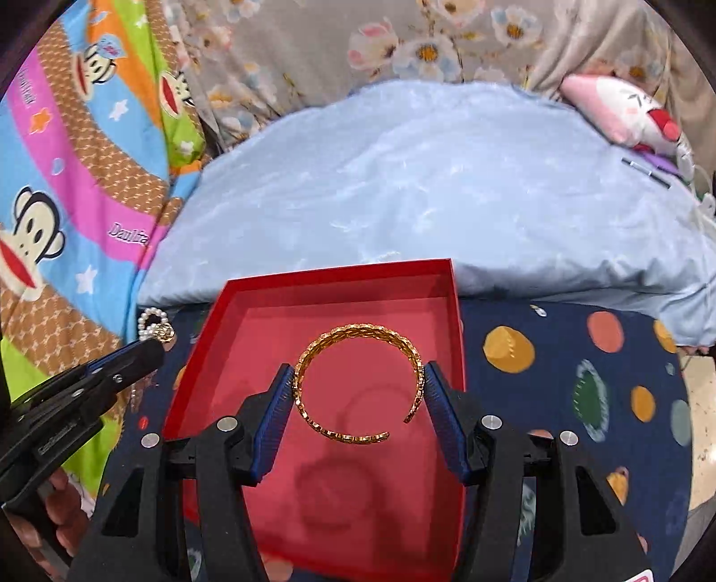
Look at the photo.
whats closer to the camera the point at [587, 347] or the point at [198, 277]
the point at [587, 347]
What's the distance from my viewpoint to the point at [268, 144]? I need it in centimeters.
approximately 67.5 cm
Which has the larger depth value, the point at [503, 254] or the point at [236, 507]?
the point at [503, 254]
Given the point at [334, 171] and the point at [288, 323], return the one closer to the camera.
the point at [288, 323]
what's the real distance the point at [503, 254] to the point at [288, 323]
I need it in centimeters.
approximately 22.7 cm
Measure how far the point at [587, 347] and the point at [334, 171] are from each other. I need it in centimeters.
approximately 43.3 cm
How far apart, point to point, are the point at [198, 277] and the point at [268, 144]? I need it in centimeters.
approximately 54.3 cm
